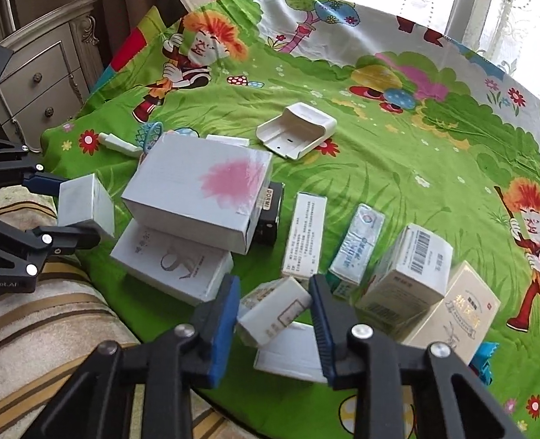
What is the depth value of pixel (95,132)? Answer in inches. Its depth is about 10.5 in.
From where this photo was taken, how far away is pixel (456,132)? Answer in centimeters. I'd estimate 33.2 cm.
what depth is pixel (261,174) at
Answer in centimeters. The depth is 16.8 cm.
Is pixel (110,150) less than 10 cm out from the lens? No
